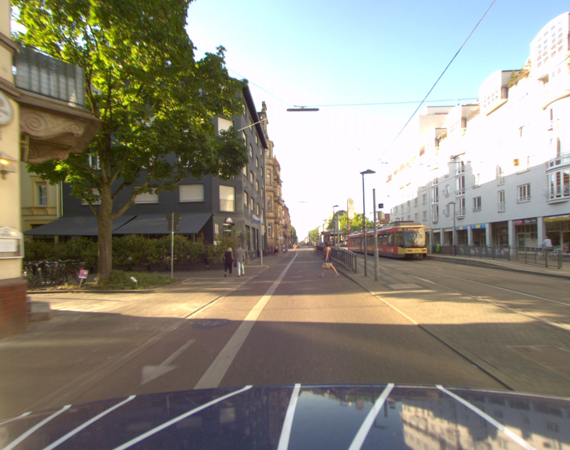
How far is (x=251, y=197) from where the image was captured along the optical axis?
28.3 m

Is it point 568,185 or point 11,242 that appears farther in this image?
point 568,185

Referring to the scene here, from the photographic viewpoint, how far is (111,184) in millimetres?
10973

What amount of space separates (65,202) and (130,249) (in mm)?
9338

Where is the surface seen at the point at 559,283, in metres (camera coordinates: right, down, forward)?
(10.39, 2.22, 9.75)

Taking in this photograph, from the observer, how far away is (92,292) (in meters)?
9.70

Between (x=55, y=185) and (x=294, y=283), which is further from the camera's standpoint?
(x=55, y=185)

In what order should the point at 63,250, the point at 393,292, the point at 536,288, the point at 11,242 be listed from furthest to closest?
the point at 63,250 > the point at 536,288 > the point at 393,292 > the point at 11,242

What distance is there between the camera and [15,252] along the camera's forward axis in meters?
4.98

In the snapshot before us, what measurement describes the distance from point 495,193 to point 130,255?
3392 centimetres

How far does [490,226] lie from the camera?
95.0ft

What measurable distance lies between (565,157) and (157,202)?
104 ft

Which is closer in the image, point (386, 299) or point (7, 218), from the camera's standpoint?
point (7, 218)

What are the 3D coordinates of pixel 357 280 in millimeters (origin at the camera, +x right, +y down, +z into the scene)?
(3121, 2372, 11476)

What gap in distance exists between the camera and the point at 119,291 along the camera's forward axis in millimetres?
9592

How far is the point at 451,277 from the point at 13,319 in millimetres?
14339

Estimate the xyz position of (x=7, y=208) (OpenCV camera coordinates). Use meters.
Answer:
(-4.75, -0.26, 5.00)

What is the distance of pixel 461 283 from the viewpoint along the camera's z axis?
10.4 metres

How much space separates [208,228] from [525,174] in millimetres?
28336

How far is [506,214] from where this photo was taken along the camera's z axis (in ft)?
87.2

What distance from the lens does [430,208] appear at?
1672 inches

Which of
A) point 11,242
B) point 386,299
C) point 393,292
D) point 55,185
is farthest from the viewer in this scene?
point 55,185

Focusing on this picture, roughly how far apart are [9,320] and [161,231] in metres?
14.7
